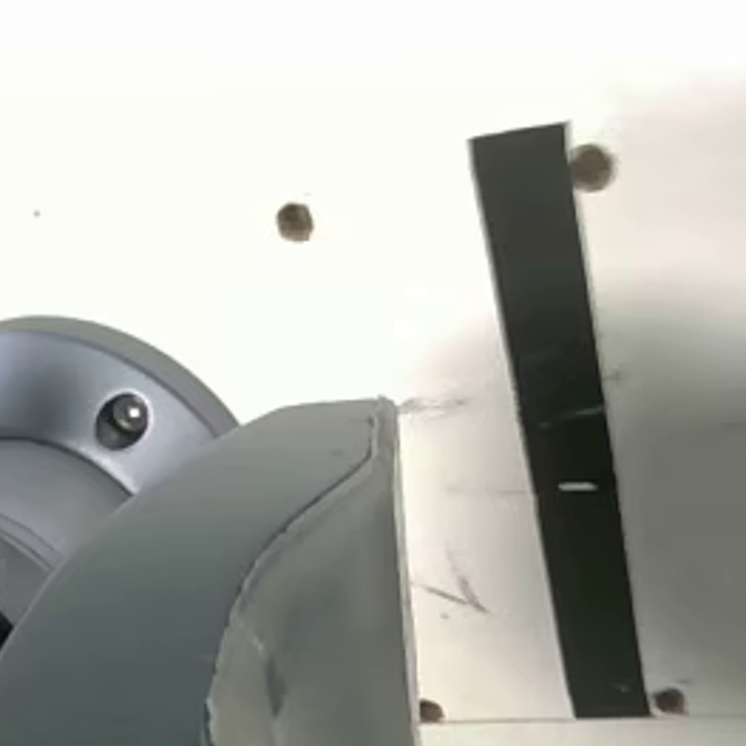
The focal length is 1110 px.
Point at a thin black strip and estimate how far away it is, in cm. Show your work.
Position in the image: (565, 418)
Edge pixels: (520, 432), (604, 419)
Apparent span = sqrt((604 - 520)^2 + (432 - 419)^2) = 85 px
Real span ≈ 1.9 cm
Depth = focal length * real span / apparent span = 1110 * 1.9 / 85 = 24.8 cm
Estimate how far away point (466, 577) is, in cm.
27.7
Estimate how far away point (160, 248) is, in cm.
25.1
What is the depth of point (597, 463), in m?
0.254
